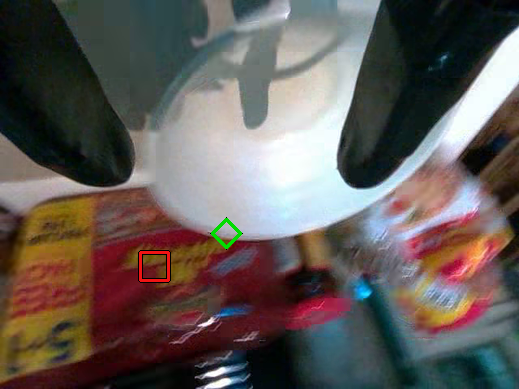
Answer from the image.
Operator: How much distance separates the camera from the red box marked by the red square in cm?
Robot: The camera is 19.7 centimetres from the red box marked by the red square.
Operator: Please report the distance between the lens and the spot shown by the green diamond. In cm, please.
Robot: 20.7 centimetres from the camera.
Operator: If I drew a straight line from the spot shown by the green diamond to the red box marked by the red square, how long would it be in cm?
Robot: Roughly 4.7 centimetres in a straight line.
